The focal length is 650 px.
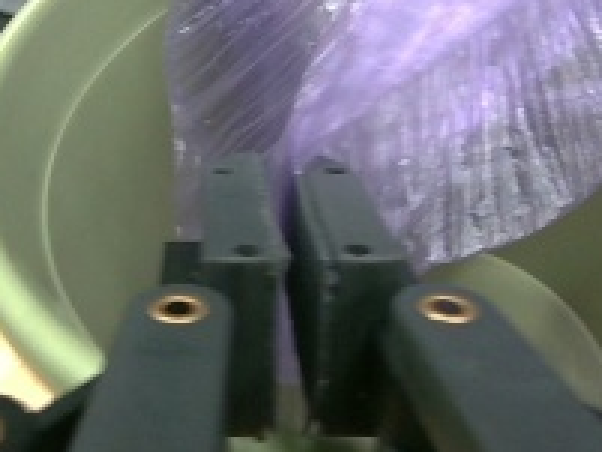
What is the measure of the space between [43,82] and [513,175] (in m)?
0.132

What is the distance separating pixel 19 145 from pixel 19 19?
4.1 centimetres

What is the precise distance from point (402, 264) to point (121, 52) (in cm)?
16.0

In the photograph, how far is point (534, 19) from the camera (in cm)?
13.4

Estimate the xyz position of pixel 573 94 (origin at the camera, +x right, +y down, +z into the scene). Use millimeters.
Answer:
(52, -26, 131)

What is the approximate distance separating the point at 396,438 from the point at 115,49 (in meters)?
0.172

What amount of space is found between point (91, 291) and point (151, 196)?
5.9 centimetres

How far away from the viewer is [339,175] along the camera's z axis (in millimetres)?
104

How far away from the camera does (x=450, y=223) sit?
0.126m

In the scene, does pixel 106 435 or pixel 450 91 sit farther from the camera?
pixel 450 91

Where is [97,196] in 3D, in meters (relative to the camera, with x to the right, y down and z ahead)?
(-0.065, -0.010, 0.200)

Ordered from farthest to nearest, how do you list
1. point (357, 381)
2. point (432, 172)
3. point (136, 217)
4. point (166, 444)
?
point (136, 217), point (432, 172), point (357, 381), point (166, 444)

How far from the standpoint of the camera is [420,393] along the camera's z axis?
69 millimetres

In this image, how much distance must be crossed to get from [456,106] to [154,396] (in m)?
0.088

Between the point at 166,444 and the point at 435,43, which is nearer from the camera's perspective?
the point at 166,444

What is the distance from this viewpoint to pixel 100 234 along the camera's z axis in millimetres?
196

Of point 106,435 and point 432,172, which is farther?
point 432,172

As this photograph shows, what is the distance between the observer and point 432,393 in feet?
0.219

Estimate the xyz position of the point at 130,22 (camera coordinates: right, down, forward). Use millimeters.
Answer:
(-58, -69, 212)

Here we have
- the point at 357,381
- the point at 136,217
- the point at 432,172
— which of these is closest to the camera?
the point at 357,381

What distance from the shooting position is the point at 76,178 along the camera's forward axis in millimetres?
191

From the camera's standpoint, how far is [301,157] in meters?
0.116

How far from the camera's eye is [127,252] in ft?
0.689
